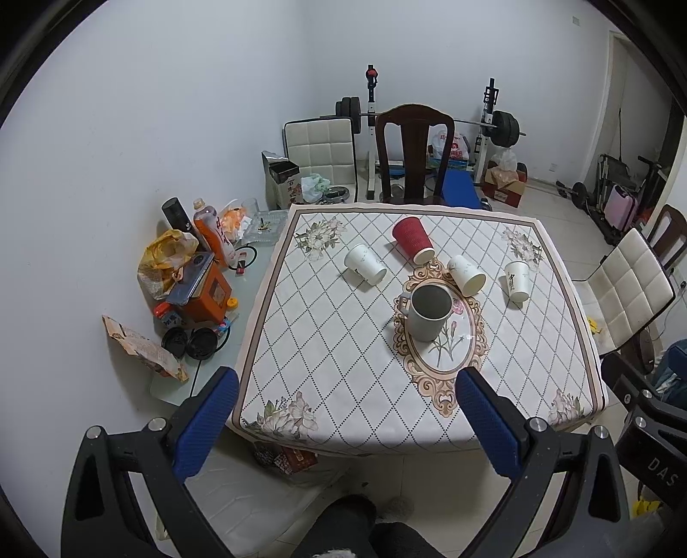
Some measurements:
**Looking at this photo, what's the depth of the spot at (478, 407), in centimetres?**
8.5 centimetres from the camera.

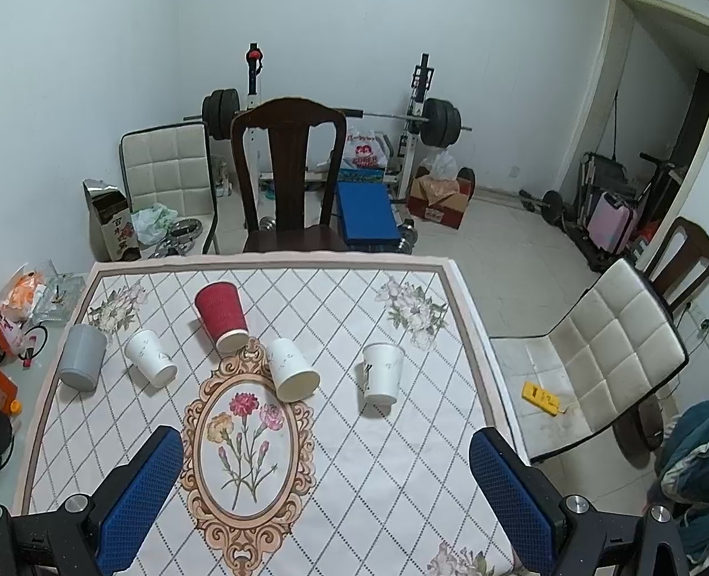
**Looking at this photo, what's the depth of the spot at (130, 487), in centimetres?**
6.5 centimetres from the camera.

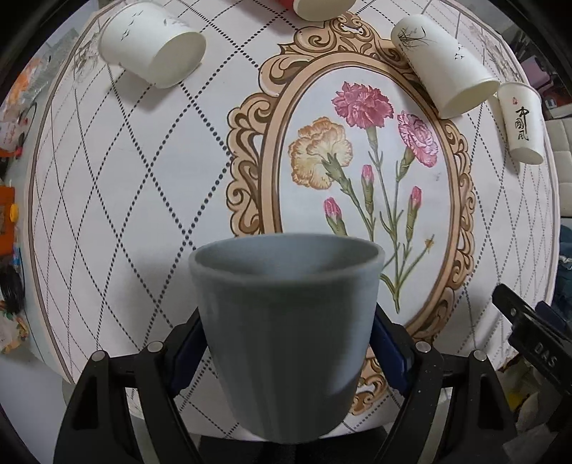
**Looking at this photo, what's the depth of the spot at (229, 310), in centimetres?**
6.8 centimetres from the camera.

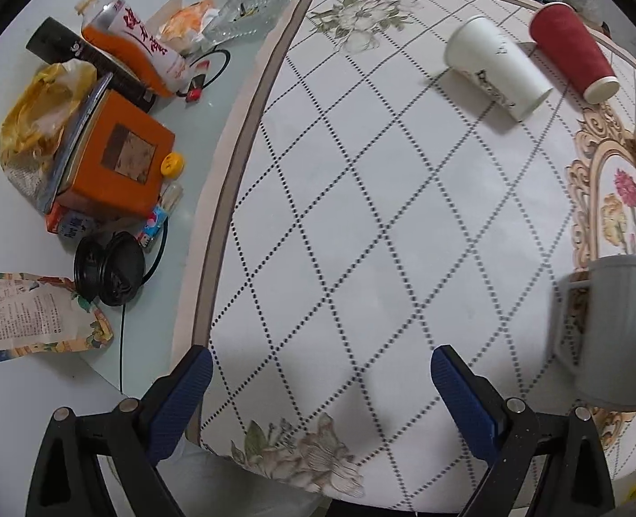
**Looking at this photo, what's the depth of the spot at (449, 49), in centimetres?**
16.8 centimetres from the camera.

